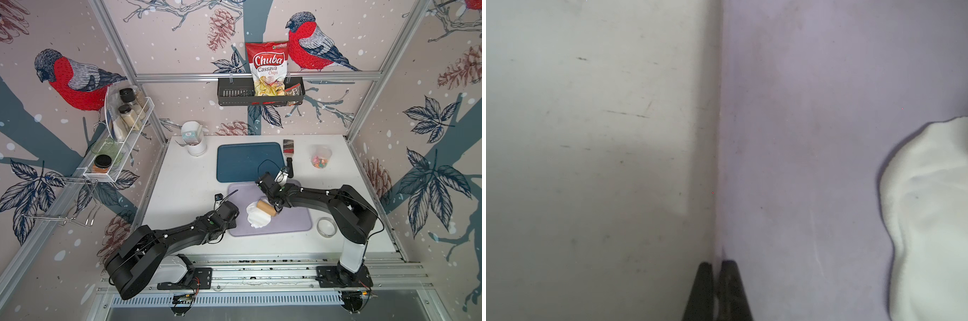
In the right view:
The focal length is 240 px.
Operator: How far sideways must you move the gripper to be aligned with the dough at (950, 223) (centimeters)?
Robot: Around 11.7 cm to the right.
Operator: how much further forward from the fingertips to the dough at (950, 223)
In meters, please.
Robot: Looks like 0.024 m.
